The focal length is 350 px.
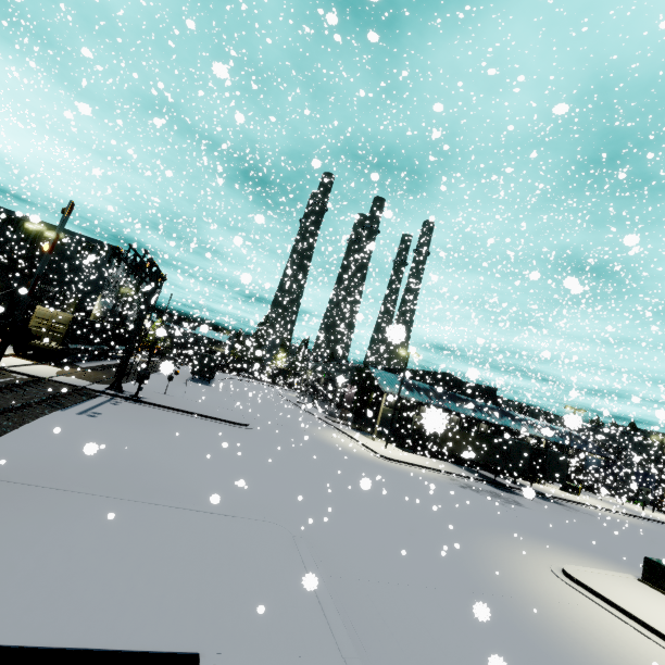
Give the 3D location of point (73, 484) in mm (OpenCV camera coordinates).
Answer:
(-7574, 4475, 10253)

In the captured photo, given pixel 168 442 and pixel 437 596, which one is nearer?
pixel 437 596

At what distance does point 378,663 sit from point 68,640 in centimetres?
532

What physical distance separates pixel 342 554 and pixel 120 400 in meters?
19.0

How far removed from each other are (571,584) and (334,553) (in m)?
9.96

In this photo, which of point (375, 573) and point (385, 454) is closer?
point (375, 573)

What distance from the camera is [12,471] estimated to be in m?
10.00

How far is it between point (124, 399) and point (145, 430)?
7209mm

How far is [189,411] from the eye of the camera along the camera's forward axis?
24.6 meters

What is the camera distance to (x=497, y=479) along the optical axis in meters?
34.8

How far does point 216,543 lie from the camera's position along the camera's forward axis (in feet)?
28.7

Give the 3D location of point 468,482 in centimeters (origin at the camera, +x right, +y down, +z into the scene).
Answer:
(1168, 1298, 2983)

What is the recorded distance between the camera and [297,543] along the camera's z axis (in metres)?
9.89

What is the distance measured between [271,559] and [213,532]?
170cm

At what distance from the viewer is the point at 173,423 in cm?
2101

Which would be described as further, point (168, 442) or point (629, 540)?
point (629, 540)

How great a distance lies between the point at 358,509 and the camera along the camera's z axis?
1518cm

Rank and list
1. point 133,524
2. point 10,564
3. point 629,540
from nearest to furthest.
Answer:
point 10,564 < point 133,524 < point 629,540

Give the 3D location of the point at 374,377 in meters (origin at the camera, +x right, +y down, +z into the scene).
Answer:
(4.98, 5.51, 41.24)

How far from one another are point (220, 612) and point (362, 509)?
982cm

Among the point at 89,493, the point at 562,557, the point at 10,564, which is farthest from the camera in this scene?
the point at 562,557

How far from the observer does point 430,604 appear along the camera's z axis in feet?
30.5

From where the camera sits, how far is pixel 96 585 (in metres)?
6.30
